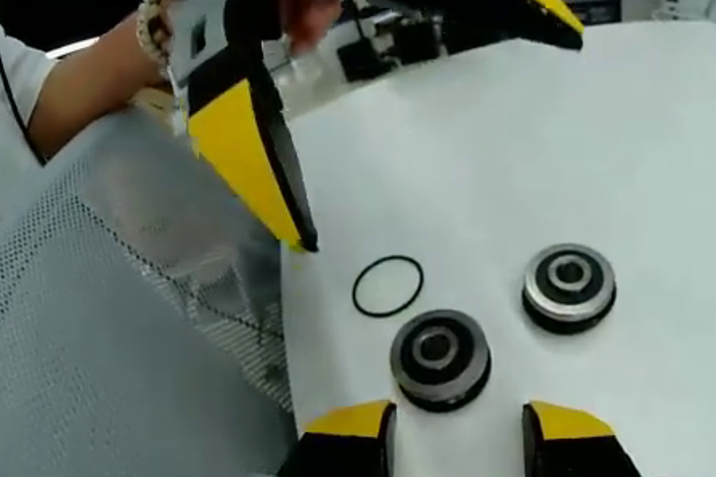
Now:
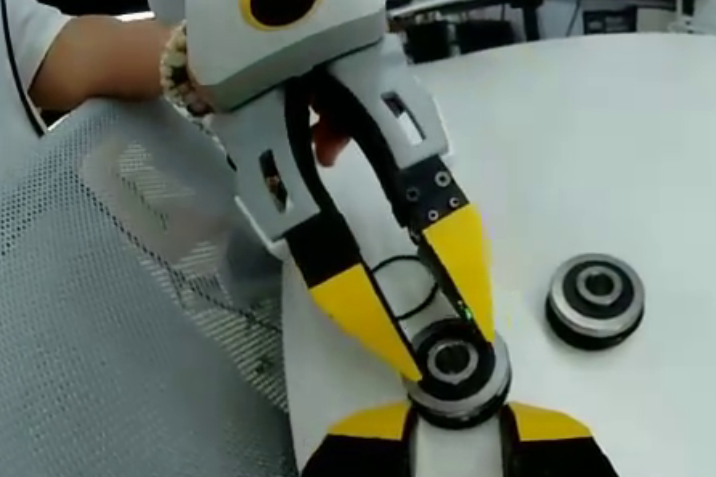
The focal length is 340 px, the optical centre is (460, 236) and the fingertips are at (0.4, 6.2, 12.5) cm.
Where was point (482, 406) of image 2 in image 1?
[467, 389]
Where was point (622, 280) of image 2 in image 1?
[591, 267]
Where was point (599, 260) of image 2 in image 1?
[570, 250]
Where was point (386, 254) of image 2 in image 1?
[376, 255]
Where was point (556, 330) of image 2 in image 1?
[531, 316]
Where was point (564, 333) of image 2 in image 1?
[538, 319]
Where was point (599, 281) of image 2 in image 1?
[569, 270]
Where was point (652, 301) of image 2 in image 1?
[624, 285]
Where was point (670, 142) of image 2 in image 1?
[648, 130]
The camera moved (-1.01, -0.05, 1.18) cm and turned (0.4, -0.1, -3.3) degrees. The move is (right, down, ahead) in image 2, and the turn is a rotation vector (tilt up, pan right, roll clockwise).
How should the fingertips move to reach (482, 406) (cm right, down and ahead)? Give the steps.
Same point in image 1: (467, 389)
Lens distortion: too large to triangulate
Depth by eye ≈ 10.9 cm
Right of the camera ≈ 0.8 cm
Down from the camera ≈ 6.0 cm
From the fingertips = (right, down, depth) - fingertips = (0.8, 6.0, 10.9) - (0.4, 6.2, 12.5) = (0.4, -0.2, -1.6) cm
Between the fingers? yes
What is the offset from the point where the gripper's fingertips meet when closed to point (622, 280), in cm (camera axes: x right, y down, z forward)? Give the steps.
Same point in image 1: (591, 267)
Lens distortion: too large to triangulate
Depth by eye ≈ 13.2 cm
Right of the camera ≈ 6.9 cm
Down from the camera ≈ 1.9 cm
From the fingertips = (right, down, depth) - fingertips = (6.9, 1.9, 13.2) - (0.4, 6.2, 12.5) = (6.5, -4.3, 0.7) cm
Between the fingers? no
